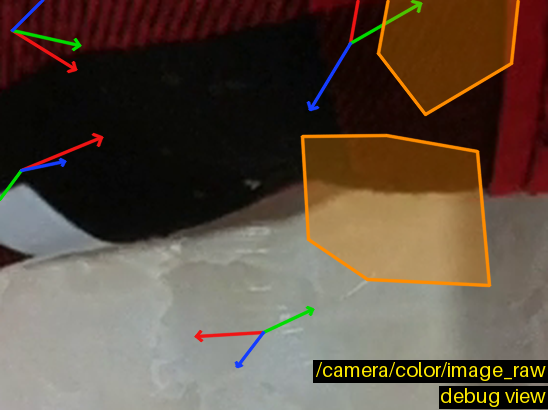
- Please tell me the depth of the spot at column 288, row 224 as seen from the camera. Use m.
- Roughly 0.113 m
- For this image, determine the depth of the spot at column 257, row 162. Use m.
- Roughly 0.061 m
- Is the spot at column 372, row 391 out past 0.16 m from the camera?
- No
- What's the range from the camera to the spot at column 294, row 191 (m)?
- Roughly 0.112 m
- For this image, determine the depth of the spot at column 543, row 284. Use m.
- Roughly 0.106 m
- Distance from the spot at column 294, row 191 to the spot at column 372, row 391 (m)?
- Roughly 0.037 m
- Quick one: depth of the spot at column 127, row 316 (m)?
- Roughly 0.119 m
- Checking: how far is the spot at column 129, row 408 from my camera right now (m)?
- Roughly 0.121 m
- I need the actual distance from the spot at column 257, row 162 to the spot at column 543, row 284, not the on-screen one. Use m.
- Roughly 0.067 m
